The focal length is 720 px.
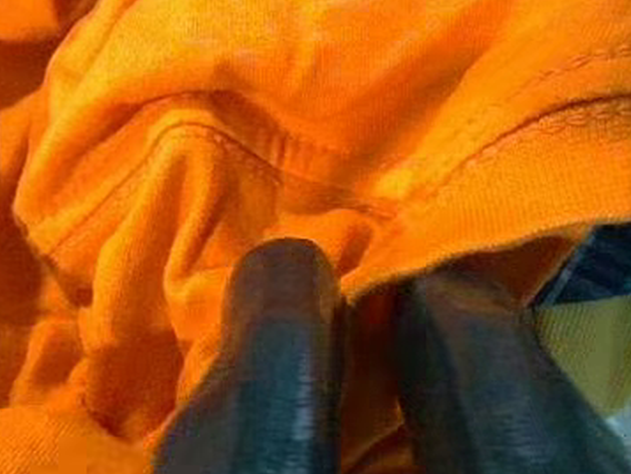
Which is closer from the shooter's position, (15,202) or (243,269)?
(243,269)

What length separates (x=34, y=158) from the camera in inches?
4.84

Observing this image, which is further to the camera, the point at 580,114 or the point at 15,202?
the point at 15,202

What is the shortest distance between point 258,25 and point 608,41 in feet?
0.155

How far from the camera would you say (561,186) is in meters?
0.080

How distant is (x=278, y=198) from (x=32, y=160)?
0.045 metres

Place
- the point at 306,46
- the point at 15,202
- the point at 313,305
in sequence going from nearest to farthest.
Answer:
the point at 313,305
the point at 306,46
the point at 15,202

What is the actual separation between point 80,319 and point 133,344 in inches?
0.65

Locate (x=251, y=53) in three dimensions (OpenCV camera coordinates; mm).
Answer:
(-9, -26, 102)

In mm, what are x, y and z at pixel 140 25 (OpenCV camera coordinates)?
(-27, -33, 111)

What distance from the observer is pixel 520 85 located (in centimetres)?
8.7

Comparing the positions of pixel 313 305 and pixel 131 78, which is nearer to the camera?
pixel 313 305

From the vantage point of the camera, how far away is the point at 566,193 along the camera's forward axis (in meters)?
0.080

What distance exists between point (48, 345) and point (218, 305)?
36 millimetres

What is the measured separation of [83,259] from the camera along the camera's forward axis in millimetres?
122

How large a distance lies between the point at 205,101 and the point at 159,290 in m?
0.031

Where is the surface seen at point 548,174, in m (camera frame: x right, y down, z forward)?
(0.027, -0.007, 0.082)

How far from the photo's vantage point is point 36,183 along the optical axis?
122 mm

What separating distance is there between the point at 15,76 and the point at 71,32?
0.015m

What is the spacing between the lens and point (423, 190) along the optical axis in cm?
9.8

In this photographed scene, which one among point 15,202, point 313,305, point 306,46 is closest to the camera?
point 313,305

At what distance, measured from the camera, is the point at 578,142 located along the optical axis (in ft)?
0.266

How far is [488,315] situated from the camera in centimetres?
7.5
